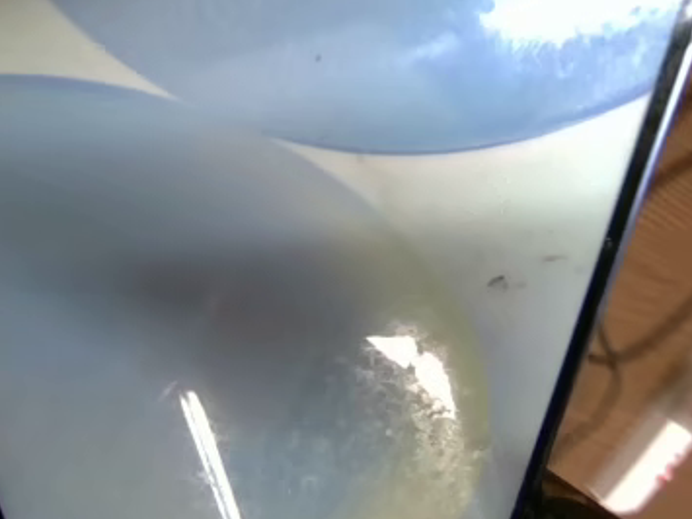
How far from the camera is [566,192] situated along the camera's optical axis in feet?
0.214

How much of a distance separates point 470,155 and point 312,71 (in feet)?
0.056

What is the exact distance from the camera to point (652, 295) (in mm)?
495

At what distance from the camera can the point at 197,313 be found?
0.069m

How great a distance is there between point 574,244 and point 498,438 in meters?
0.027

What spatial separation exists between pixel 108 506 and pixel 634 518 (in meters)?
0.761

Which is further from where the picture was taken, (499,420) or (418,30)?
(499,420)

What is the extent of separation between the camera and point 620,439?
0.598 meters

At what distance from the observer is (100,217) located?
6.3cm

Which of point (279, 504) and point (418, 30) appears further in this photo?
point (279, 504)

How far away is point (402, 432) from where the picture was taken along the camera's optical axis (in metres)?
0.079

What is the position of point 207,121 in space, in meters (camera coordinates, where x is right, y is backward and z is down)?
(-0.013, -0.060, -0.013)

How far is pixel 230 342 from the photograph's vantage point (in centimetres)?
7.1

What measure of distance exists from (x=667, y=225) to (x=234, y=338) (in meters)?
0.447

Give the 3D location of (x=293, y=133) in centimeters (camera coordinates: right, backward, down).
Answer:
(-0.5, -6.1, -1.2)

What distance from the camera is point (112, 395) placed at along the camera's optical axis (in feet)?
0.240

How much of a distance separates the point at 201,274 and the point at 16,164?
2.2cm

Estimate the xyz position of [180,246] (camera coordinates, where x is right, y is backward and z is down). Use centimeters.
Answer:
(-1.8, -6.6, -0.1)

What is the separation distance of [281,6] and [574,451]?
0.576 metres

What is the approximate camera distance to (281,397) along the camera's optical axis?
0.076 metres
